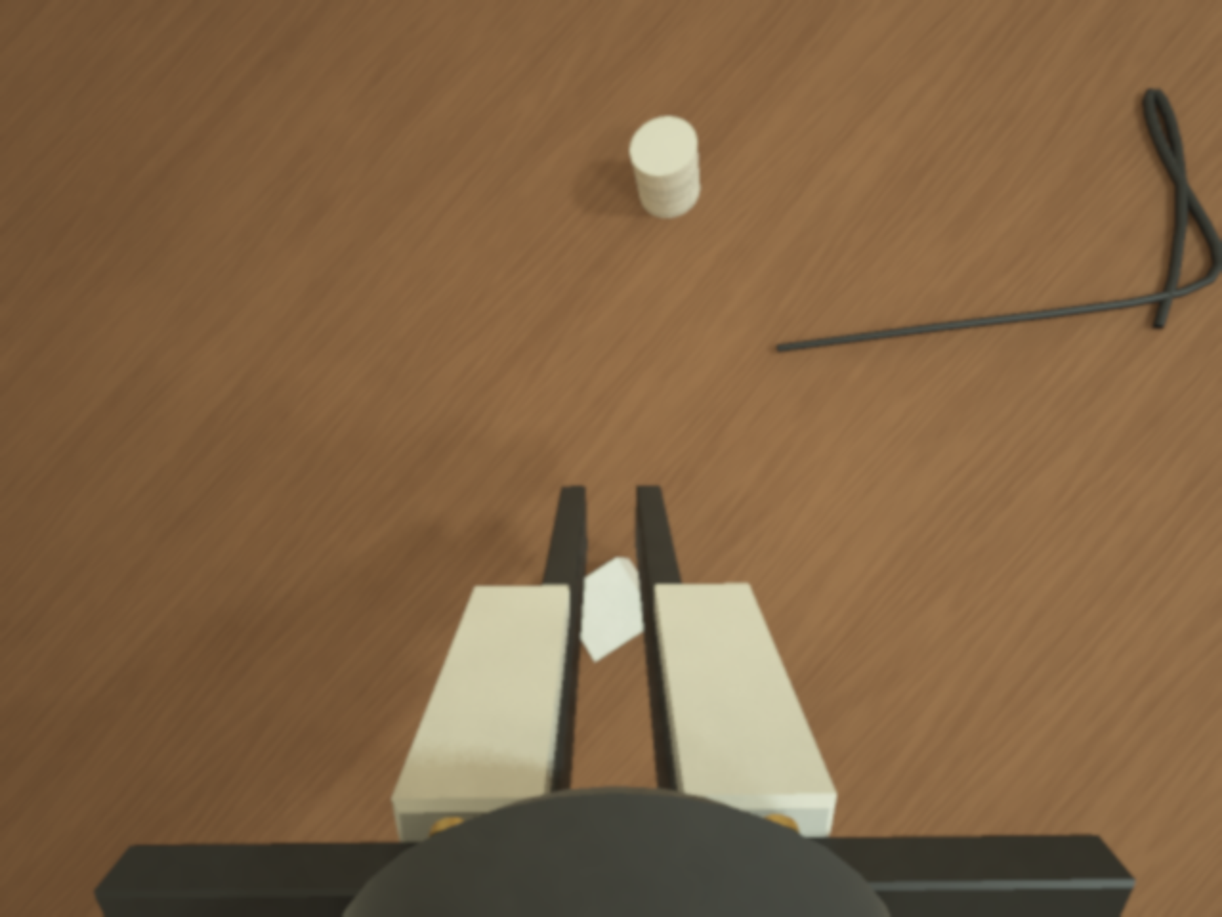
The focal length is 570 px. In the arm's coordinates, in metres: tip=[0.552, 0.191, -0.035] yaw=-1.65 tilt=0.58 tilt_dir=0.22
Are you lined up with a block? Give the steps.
Block: at (611, 608)
Where the gripper would land: (637, 528)
Offset right in the image ≈ -0.006 m
Offset up in the image ≈ -0.029 m
Image right, in the arm's axes = (cos(yaw), sin(yaw)) = (cos(-1.65), sin(-1.65)) = (-0.079, -0.997)
Image up, in the arm's axes = (-sin(yaw), cos(yaw)) = (0.997, -0.079)
Move = offset right × image right + offset up × image up = -0.006 × (-0.079, -0.997) + (-0.029) × (0.997, -0.079) = (-0.028, 0.008) m
Goal = tip + move = (0.552, 0.191) + (-0.028, 0.008) = (0.524, 0.199) m
Length of the move = √((-0.028)² + 0.008²) = 0.029 m
Lined up (within 0.02 m)? 0.029 ≥ 0.02, so no
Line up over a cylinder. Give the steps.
Cylinder: at (667, 167)
Where the gripper would land: (637, 528)
Offset right in the image ≈ 0.019 m
Offset up in the image ≈ 0.139 m
Image right, in the arm's axes = (cos(yaw), sin(yaw)) = (cos(-1.65), sin(-1.65)) = (-0.079, -0.997)
Image up, in the arm's axes = (-sin(yaw), cos(yaw)) = (0.997, -0.079)
Move = offset right × image right + offset up × image up = 0.019 × (-0.079, -0.997) + 0.139 × (0.997, -0.079) = (0.137, -0.030) m
Goal = tip + move = (0.552, 0.191) + (0.137, -0.030) = (0.689, 0.161) m
Length of the move = √(0.137² + (-0.030)²) = 0.140 m
Already lined up (within 0.02 m)? 0.140 ≥ 0.02, so no
